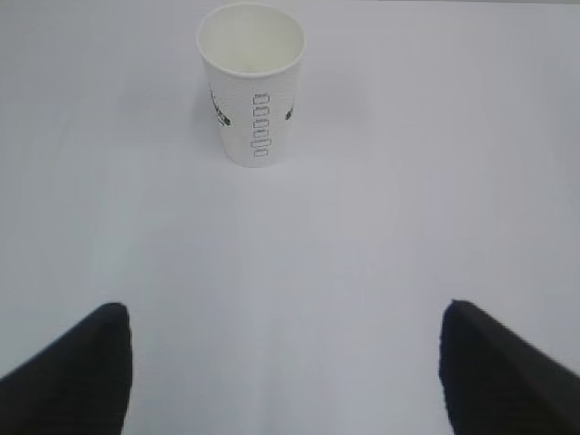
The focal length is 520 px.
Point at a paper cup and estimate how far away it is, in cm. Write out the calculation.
Position in the image: (251, 46)
Edges: (250, 3), (250, 166)
Apparent span = 166 - 3 = 163 px
True span ≈ 13.4 cm
Depth = focal length · true span / apparent span = 520 · 13.4 / 163 = 42.7 cm
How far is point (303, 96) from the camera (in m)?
0.52
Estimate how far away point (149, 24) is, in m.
0.59
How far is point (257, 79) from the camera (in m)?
0.37
